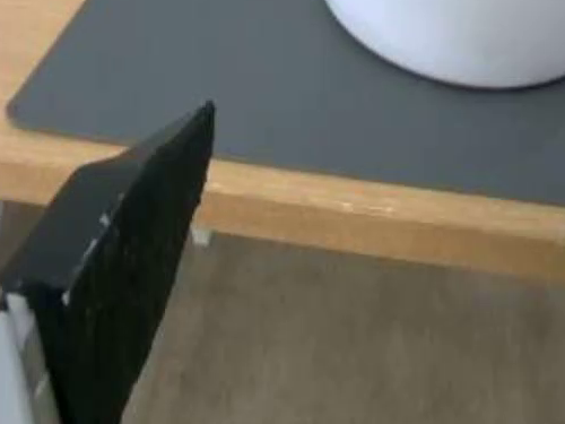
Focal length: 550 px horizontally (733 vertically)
Distance of pixel (287, 215) from the lens?
Answer: I'd say 0.253 m.
So which is further, pixel (15, 345) or pixel (153, 228)?
Answer: Pixel (153, 228) is more distant.
Compared to pixel (158, 6), how much farther from the lens is pixel (437, 386)?
Answer: That's about 0.722 m.
In terms of depth, which comes first from the camera: pixel (504, 131) or pixel (16, 358)?
Answer: Pixel (16, 358), it seems.
Could you tell me how far apart pixel (504, 131) and pixel (153, 228) really are?
Answer: Somewhere around 0.203 m.
